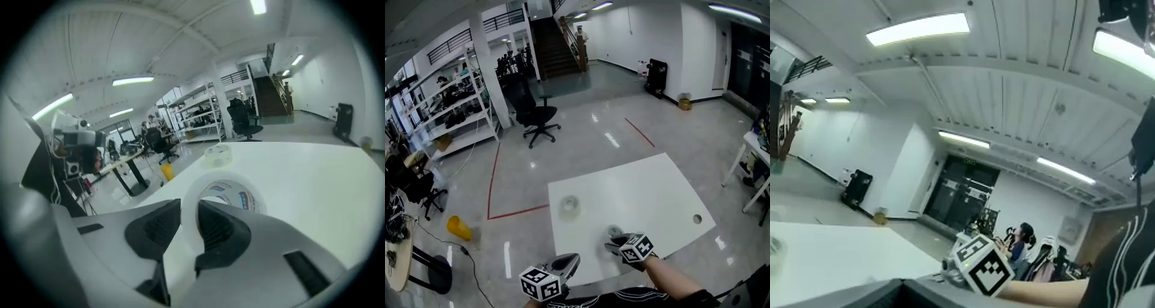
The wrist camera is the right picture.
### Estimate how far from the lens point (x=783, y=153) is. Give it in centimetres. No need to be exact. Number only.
251

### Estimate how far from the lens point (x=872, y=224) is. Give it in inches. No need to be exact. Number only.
93

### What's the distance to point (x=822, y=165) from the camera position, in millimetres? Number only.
3212

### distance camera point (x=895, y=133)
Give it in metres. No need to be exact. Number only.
3.15

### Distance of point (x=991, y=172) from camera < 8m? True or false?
true

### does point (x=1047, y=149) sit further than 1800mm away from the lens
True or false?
true

